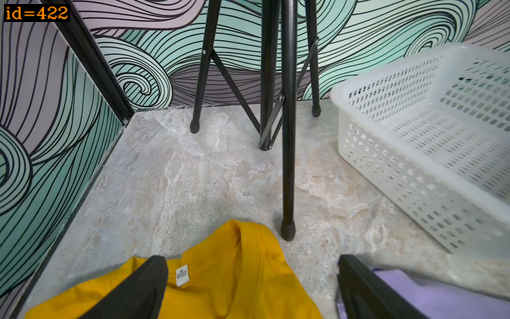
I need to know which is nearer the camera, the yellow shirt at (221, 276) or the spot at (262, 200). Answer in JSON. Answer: {"result": "yellow shirt at (221, 276)"}
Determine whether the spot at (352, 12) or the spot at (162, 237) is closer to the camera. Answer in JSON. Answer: {"result": "spot at (162, 237)"}
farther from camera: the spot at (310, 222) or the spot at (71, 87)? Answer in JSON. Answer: {"result": "spot at (71, 87)"}
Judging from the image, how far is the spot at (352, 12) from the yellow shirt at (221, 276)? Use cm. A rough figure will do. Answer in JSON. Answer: {"result_cm": 48}
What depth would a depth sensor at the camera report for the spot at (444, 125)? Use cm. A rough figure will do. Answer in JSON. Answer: {"result_cm": 34}
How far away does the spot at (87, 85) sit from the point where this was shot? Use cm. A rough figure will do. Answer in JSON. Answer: {"result_cm": 35}
